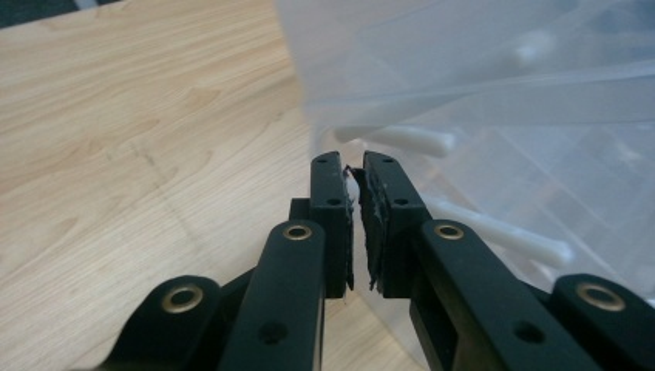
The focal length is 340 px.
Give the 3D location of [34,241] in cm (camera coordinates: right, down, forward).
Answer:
(-21.5, 4.1, 24.4)

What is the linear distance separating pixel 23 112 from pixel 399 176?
0.358 m

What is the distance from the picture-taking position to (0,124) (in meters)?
0.287

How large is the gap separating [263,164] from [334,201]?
229mm

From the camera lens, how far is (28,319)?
0.220 meters

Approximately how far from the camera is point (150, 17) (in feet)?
1.265

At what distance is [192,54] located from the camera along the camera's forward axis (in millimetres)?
365

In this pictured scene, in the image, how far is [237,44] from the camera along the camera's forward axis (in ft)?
1.269

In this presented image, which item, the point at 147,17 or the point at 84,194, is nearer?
the point at 84,194

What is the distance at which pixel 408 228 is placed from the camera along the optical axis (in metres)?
0.083

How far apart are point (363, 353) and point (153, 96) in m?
0.301

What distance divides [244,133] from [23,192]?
7.06 inches

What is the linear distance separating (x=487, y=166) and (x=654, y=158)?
209mm

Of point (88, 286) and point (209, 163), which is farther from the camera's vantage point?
point (209, 163)

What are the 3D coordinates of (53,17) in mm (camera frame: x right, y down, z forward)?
(-296, -181, 360)

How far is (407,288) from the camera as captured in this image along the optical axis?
0.086 meters

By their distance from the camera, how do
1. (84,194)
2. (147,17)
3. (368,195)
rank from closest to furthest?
(368,195), (84,194), (147,17)

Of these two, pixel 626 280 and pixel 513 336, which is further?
pixel 626 280

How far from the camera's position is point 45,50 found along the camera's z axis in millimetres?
336

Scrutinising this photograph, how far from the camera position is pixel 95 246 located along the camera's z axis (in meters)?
0.249

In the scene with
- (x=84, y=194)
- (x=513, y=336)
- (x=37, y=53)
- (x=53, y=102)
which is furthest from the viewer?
(x=37, y=53)

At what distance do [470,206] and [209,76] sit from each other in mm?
299

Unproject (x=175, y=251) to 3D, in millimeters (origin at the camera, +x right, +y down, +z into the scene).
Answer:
(-117, 50, 257)
